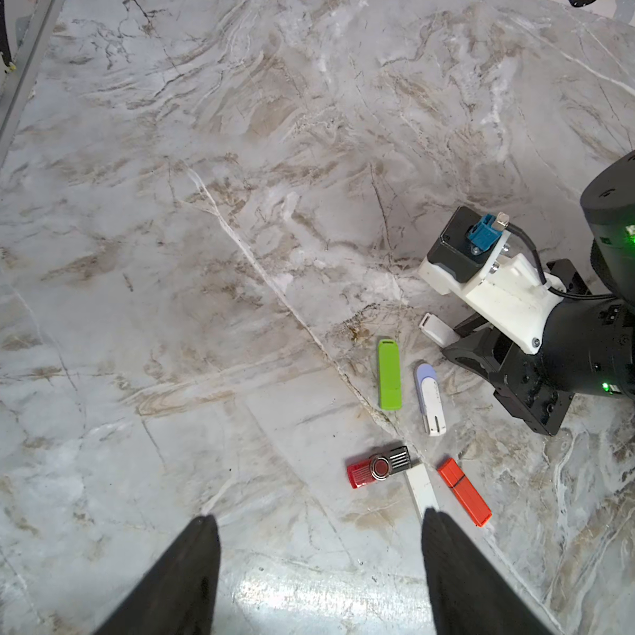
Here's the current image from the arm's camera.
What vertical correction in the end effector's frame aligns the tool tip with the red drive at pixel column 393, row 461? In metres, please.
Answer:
down: 0.137 metres
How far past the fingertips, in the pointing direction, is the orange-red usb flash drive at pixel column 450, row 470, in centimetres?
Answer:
around 15.8 centimetres
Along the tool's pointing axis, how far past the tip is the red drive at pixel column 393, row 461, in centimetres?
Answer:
around 15.5 centimetres
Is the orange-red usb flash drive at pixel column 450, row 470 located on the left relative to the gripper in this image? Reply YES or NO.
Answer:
NO
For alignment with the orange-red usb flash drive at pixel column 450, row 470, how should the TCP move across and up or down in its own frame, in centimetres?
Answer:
right: 10.9 centimetres, down: 15.0 centimetres
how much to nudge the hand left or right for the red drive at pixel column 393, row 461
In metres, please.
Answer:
right: 0.059 metres
